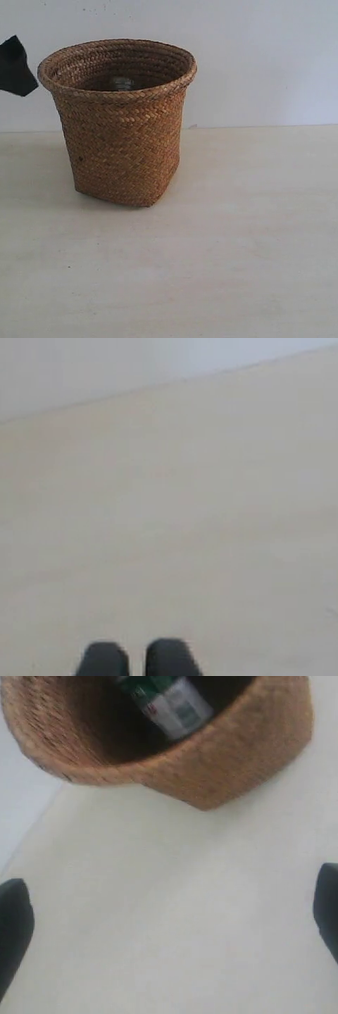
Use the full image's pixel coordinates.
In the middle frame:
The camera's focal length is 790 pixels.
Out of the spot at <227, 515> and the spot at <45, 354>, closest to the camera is the spot at <227, 515>.
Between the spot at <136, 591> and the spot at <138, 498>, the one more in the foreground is the spot at <136, 591>.
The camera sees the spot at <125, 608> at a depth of 0.449 meters.
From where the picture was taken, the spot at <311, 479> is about 0.524 meters away.
